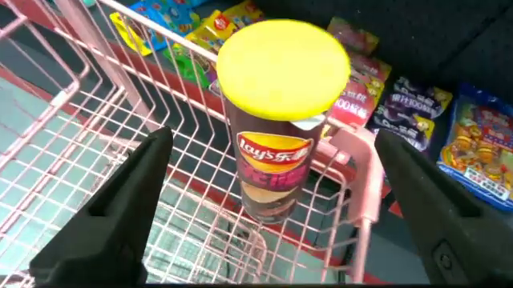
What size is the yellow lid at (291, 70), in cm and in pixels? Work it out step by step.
True size ≈ 6.9 cm
Edges: (216, 70), (349, 70)
Size in pixels = 349 - 216 = 133 px
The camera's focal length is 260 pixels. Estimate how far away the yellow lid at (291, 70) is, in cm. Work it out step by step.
Distance from the camera = focal length · true size / size in pixels = 260 · 6.9 / 133 = 13.5 cm
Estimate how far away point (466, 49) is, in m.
0.492
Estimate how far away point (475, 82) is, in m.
0.528
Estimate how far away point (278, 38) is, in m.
0.144
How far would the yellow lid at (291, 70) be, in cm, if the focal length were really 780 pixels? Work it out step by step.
Distance from the camera = focal length · true size / size in pixels = 780 · 6.9 / 133 = 40.5 cm
